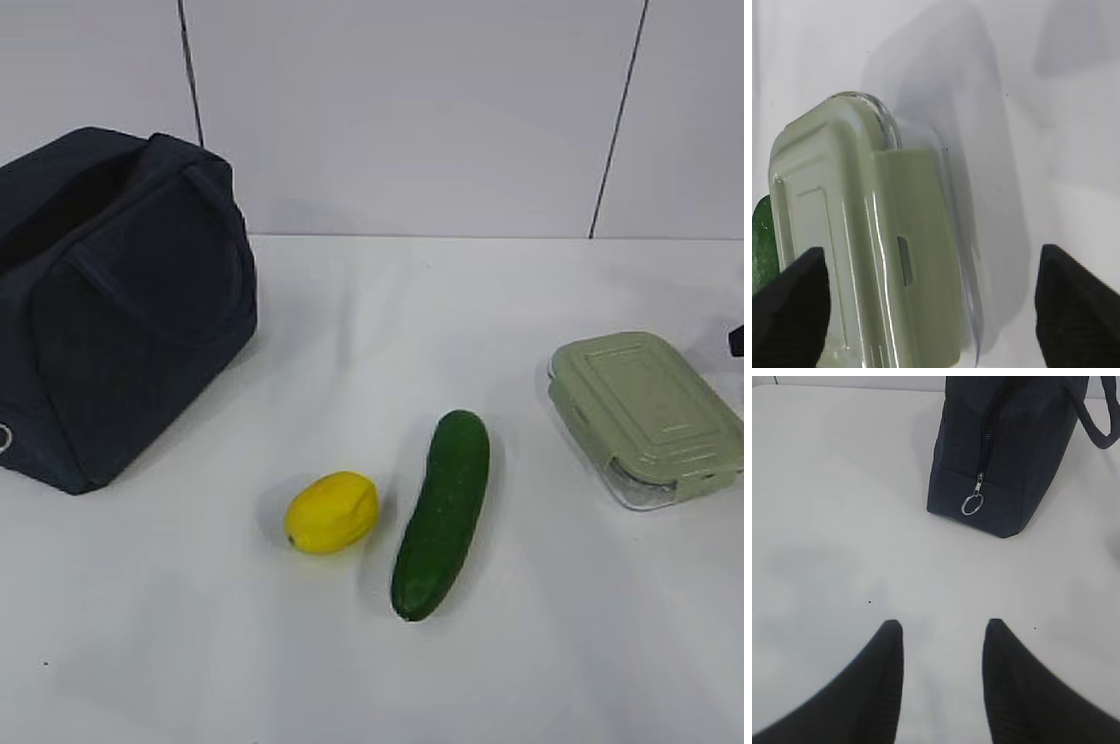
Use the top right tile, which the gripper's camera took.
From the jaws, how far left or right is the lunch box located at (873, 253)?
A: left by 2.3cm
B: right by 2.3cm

A

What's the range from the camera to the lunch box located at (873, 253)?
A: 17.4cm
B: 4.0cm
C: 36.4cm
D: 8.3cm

A

